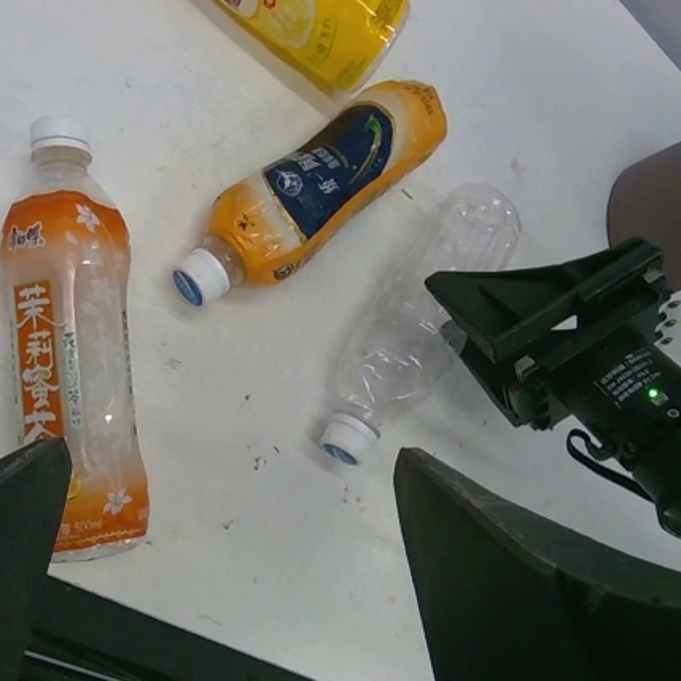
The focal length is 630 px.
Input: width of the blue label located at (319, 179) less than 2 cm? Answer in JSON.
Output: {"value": false}
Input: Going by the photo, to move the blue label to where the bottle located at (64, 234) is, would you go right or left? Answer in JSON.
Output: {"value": "left"}
